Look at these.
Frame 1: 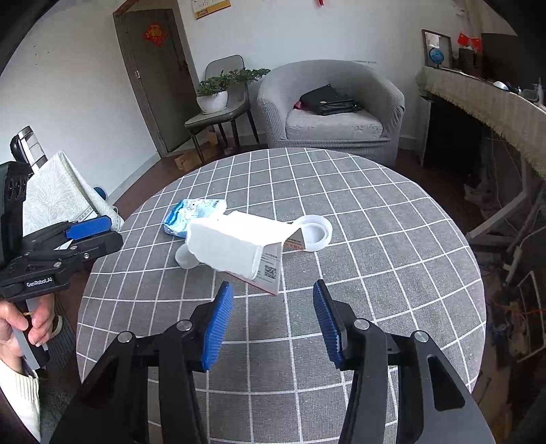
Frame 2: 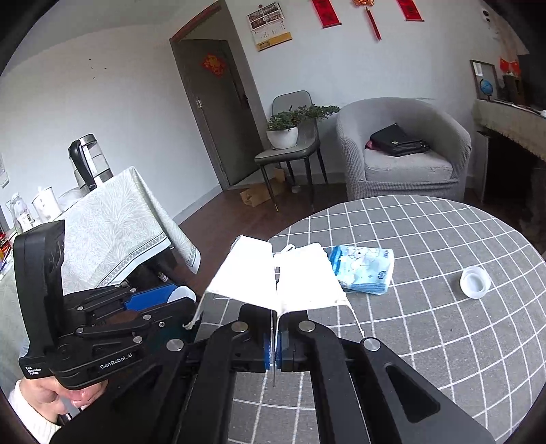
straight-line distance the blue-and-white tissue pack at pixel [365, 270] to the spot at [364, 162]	840 millimetres
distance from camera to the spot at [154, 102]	1554 millimetres
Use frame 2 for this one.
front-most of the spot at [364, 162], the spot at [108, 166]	the spot at [108, 166]
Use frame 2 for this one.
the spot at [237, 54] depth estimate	2074 millimetres
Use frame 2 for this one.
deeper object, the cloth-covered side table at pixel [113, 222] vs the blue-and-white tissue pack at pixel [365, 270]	the cloth-covered side table
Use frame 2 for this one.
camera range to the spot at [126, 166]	1484 millimetres
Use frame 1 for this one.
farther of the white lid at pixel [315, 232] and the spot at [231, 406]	the white lid at pixel [315, 232]
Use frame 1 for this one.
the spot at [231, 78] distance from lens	1096 millimetres
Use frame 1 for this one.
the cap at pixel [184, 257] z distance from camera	214 millimetres
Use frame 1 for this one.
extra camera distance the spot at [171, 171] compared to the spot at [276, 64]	620 millimetres
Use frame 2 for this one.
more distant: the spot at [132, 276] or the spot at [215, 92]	the spot at [215, 92]
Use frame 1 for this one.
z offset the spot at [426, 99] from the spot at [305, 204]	611 millimetres
